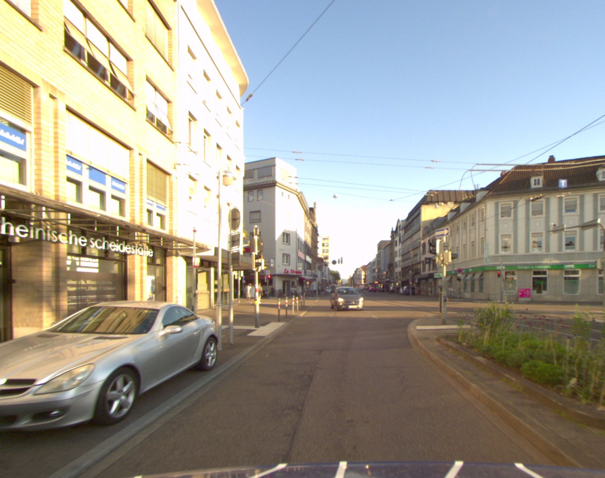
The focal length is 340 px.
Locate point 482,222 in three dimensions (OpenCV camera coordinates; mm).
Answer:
(20722, -1920, 37669)

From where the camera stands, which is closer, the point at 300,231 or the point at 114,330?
the point at 114,330

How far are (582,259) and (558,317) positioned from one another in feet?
72.2

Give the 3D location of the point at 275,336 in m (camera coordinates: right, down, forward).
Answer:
(-0.84, 3.27, 11.19)

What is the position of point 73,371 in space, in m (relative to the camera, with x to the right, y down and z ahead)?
(-2.44, 1.45, 3.85)

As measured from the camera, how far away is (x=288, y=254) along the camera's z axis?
172ft

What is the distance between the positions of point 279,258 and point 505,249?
1157 inches

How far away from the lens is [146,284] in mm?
13996

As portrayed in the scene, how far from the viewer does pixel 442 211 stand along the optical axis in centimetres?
6773

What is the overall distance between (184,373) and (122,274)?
8.57 metres

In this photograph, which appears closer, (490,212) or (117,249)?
(117,249)

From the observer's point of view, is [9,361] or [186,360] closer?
[9,361]

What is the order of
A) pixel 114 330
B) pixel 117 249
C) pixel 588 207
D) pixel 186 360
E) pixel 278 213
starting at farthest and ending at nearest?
pixel 278 213
pixel 588 207
pixel 117 249
pixel 114 330
pixel 186 360

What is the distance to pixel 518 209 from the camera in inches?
1348

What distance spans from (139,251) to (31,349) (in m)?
9.07

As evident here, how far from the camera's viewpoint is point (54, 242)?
9.78 m

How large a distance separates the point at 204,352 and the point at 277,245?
43796 mm

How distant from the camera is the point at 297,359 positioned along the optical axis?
7.70 metres

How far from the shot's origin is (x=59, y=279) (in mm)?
9720

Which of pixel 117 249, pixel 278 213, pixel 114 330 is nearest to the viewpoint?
pixel 114 330

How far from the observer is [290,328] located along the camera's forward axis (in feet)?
42.8

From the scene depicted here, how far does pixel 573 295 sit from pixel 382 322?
94.3ft

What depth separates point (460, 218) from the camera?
4487cm
